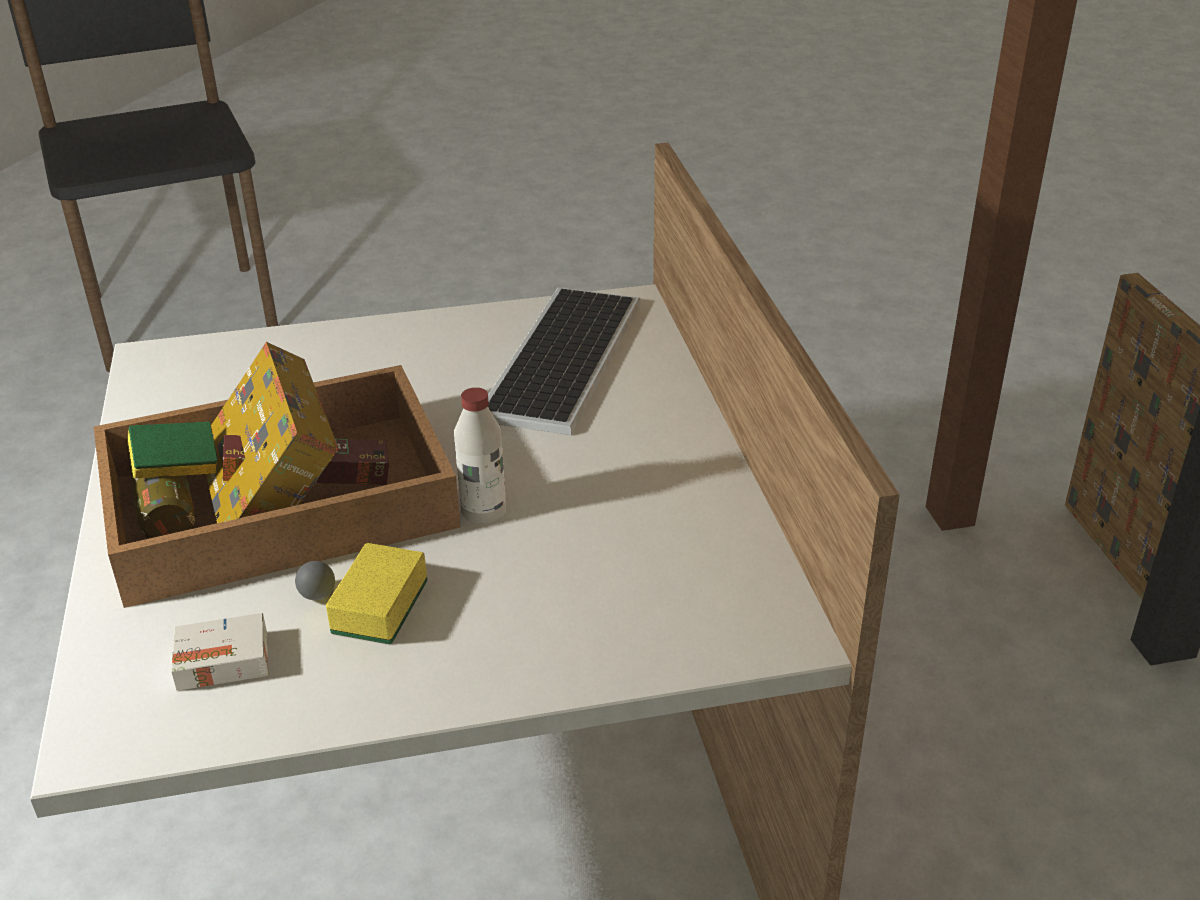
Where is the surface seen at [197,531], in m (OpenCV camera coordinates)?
(-0.434, 0.088, 1.411)

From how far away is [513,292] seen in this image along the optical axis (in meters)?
3.351

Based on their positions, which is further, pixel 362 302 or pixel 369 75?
pixel 369 75

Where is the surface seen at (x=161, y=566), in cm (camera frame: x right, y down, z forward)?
(-47.3, 12.6, 141.2)

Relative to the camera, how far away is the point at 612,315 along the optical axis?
1.904 m

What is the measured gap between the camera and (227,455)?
1489mm

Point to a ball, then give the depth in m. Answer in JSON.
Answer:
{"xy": [315, 580], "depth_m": 1.404}

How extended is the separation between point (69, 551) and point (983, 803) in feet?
5.654

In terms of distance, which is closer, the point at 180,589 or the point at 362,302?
the point at 180,589

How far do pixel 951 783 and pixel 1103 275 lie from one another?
1832mm

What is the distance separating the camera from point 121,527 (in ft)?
4.886

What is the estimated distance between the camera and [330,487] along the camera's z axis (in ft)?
5.229

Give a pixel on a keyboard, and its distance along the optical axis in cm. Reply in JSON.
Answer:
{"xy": [561, 360], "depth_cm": 180.3}

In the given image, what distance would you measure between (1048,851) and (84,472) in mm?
1989

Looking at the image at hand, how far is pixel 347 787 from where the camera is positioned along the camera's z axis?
203.8 centimetres

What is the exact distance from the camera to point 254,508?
144.7 cm

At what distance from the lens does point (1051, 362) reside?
3040 mm

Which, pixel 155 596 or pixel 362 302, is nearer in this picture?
pixel 155 596

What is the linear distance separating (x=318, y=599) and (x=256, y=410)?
0.248 m
